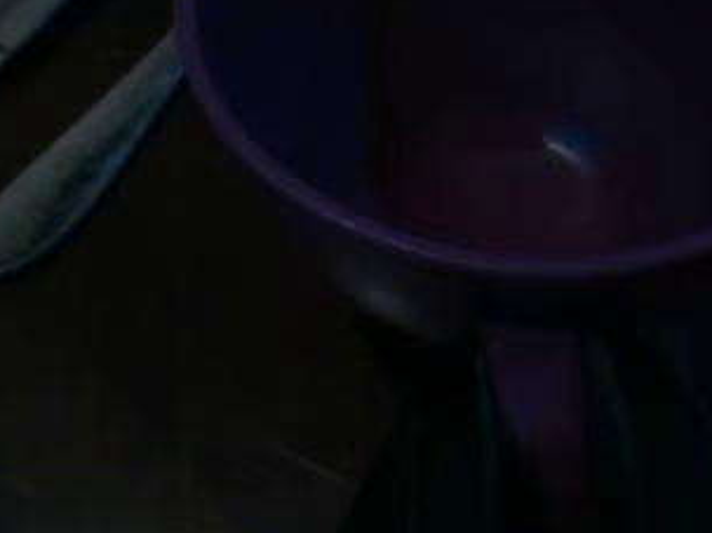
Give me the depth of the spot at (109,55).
It's about 21.1cm away.

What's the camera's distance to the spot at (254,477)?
Its depth is about 16.8cm.

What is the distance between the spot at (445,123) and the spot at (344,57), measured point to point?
About 2.6cm.

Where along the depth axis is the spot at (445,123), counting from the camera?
About 17.1cm from the camera.

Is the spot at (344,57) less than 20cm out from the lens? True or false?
True.

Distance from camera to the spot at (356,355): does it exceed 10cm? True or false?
True.

